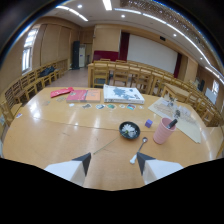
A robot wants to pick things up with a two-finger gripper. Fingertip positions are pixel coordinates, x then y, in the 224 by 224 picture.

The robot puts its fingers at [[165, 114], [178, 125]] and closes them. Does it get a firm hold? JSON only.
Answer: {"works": false, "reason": "misses"}

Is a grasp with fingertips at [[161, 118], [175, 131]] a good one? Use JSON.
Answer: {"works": true}

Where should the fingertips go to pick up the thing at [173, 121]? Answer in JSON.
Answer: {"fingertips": [[160, 118], [175, 130]]}

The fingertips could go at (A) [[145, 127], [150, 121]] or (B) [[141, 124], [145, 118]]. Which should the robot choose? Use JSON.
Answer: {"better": "A", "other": "misses"}

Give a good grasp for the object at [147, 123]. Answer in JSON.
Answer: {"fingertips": [[143, 125], [152, 124]]}

